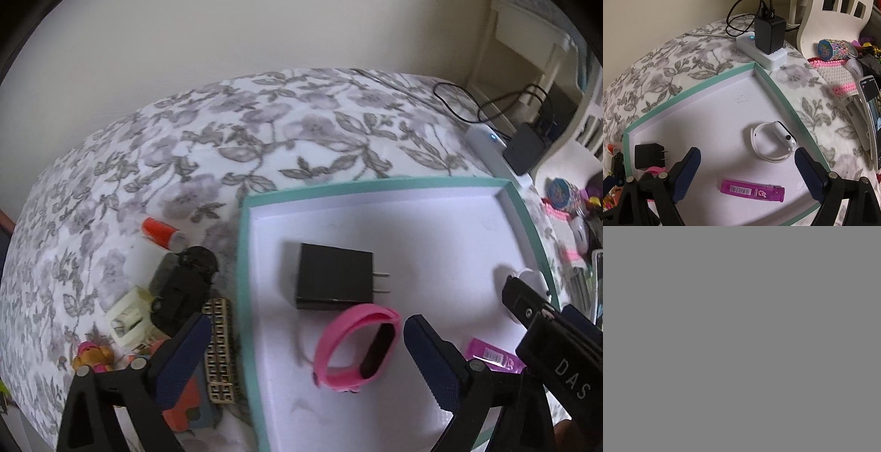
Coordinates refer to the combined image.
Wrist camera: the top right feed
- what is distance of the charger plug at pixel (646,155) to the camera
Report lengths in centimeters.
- 15.0 cm
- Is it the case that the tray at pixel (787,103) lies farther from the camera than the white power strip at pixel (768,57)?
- nope
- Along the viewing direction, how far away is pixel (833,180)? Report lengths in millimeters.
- 58 mm
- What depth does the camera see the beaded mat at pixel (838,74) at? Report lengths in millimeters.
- 233 mm
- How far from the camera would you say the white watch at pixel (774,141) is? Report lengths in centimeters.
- 17.1 cm
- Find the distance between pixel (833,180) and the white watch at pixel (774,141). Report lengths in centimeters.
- 11.4 cm
